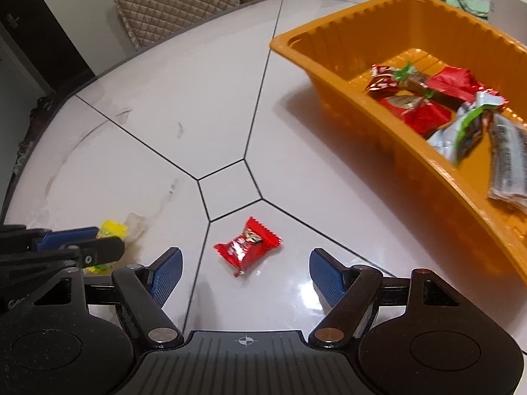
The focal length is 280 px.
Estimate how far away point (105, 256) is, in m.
0.174
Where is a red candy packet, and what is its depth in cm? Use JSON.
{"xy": [255, 240], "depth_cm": 18.3}
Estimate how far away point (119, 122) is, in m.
0.341
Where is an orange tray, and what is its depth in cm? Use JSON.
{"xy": [392, 29], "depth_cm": 24.6}
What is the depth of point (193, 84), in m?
0.337
